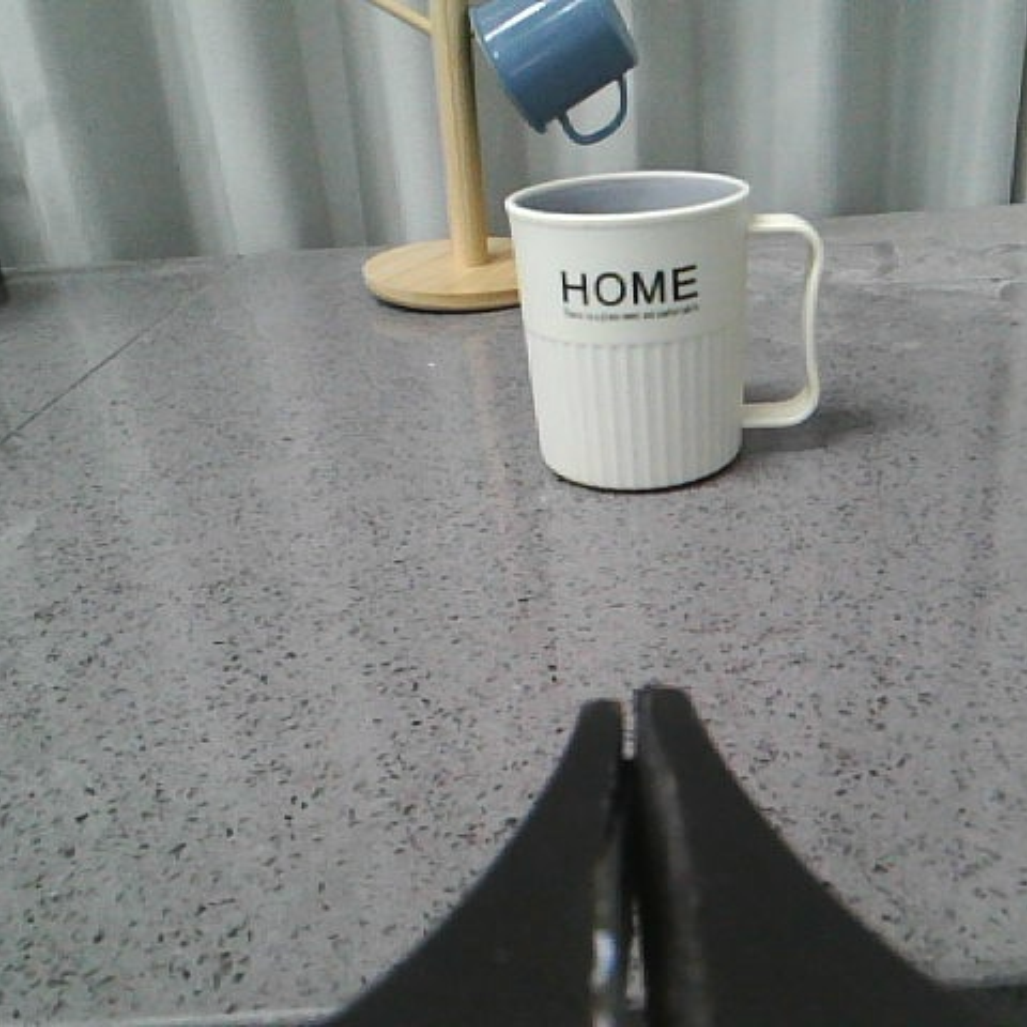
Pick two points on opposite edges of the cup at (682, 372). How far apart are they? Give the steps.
Actual size ≈ 11.2 cm
Opposite edges: (655, 173), (698, 480)
Size in the image = √((698 - 655)² + (480 - 173)²) = 310 px
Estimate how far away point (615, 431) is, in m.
0.348
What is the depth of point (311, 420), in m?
0.442
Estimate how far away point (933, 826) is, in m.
0.212
